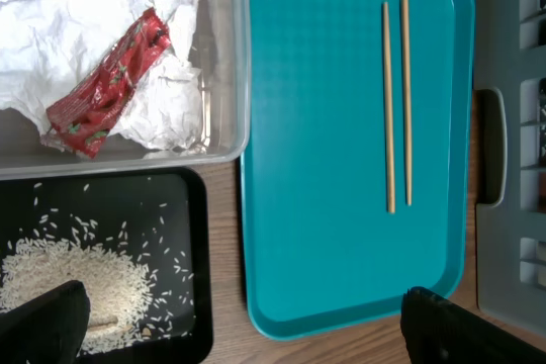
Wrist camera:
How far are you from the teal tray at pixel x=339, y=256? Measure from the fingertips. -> 12.4 in
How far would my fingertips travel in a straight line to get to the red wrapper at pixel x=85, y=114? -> 8.0 in
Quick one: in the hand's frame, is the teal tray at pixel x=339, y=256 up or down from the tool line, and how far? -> 6.9 in down
